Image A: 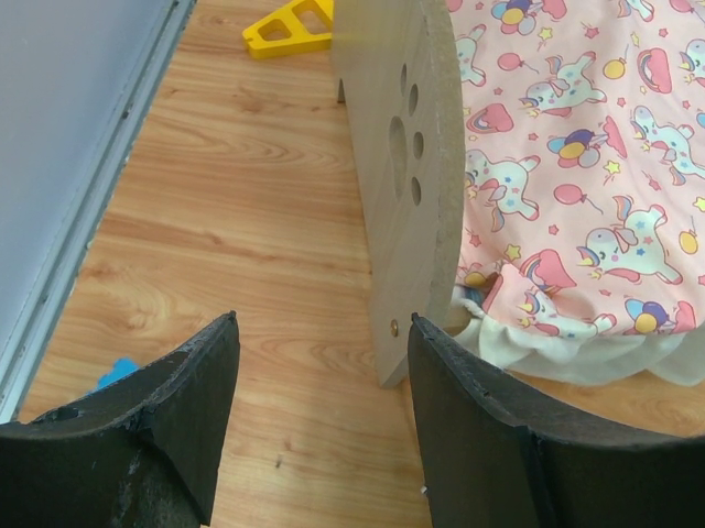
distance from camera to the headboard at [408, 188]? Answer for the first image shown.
around 266mm

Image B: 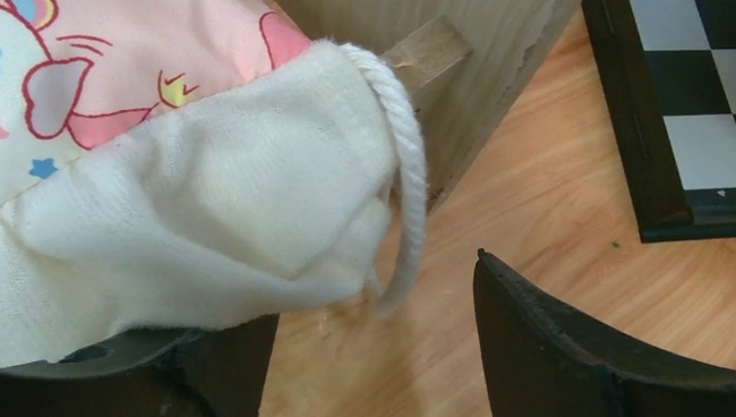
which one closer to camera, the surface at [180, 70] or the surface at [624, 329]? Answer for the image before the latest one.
the surface at [624, 329]

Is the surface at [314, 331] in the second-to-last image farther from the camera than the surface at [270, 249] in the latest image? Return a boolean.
true

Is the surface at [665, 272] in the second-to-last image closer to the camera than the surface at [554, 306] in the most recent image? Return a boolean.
false

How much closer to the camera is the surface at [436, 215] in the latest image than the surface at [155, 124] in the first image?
264mm

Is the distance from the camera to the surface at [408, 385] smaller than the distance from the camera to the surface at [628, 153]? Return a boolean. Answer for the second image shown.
true

